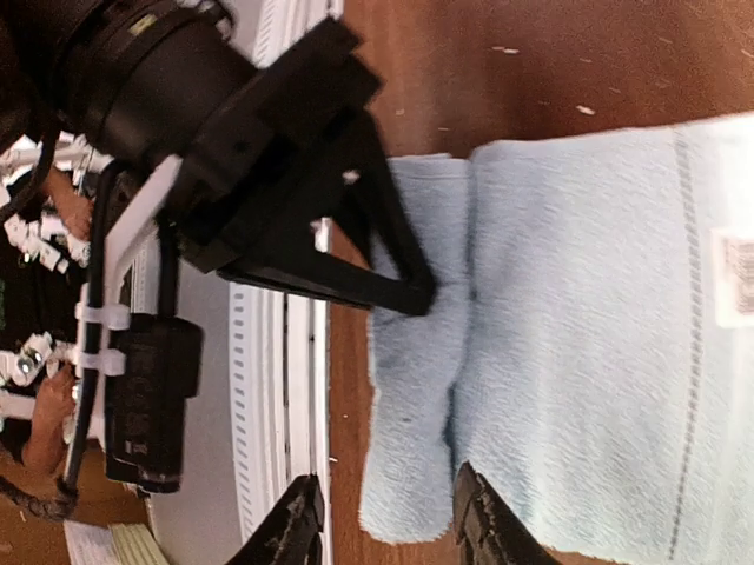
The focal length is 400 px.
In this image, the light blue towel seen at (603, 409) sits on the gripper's right.
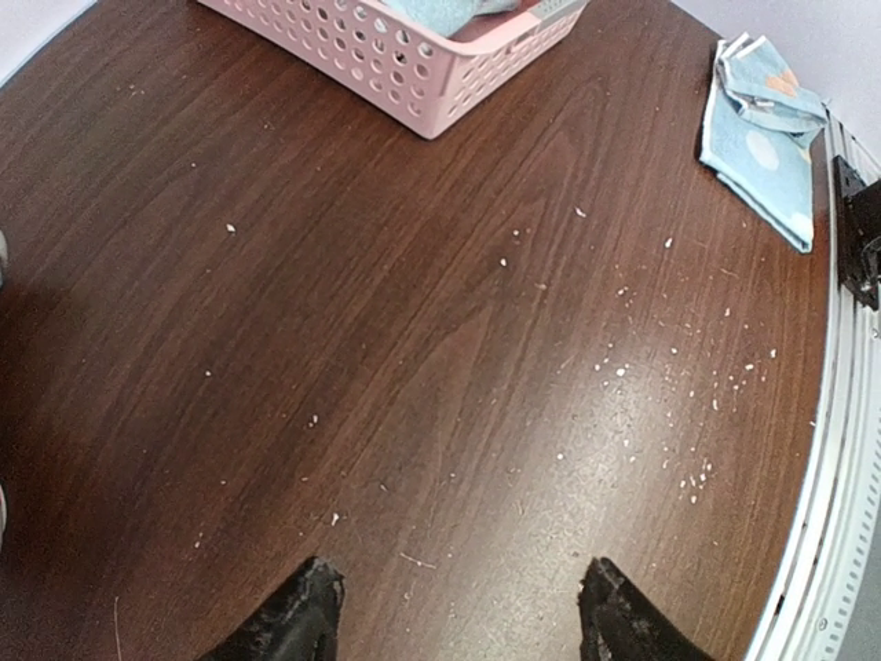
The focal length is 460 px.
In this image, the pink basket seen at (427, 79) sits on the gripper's left.
